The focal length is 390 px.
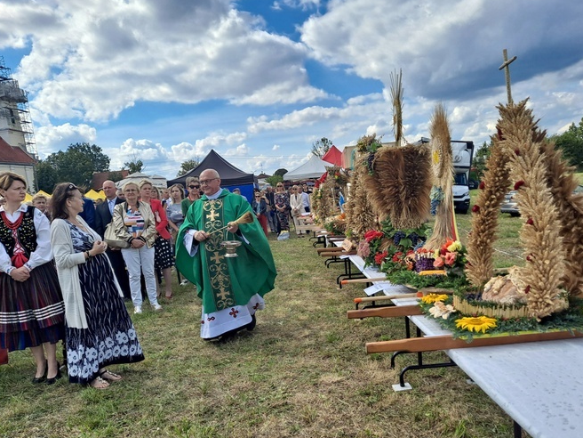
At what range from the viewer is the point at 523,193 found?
2.51 metres

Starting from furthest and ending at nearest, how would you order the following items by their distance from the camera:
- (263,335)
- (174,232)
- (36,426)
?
(174,232) > (263,335) > (36,426)

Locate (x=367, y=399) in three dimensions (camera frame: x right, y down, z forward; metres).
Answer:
(0.57, 1.36, 2.89)

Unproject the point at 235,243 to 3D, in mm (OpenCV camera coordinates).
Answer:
(-595, 259, 4089)

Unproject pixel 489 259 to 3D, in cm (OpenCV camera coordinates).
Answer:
(159, 33, 308)

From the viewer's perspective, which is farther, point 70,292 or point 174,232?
point 174,232

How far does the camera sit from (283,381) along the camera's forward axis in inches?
130

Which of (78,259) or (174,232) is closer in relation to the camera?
(78,259)

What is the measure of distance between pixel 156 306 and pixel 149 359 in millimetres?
1899

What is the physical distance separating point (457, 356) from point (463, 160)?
50.4 feet

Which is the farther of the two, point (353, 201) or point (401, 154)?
point (353, 201)

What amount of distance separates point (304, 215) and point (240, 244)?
897 centimetres

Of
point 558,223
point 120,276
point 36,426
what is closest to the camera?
point 558,223

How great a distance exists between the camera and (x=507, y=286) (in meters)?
2.68

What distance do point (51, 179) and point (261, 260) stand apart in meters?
58.3

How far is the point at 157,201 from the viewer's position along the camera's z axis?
6238 millimetres

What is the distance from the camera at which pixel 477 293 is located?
2891 mm

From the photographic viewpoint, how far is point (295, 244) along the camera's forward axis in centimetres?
1148

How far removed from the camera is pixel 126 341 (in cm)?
363

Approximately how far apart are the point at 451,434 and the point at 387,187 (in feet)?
10.4

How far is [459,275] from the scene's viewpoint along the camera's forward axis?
3.50 meters

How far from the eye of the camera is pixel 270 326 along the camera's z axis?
4781 mm

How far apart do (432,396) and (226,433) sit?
59.6 inches
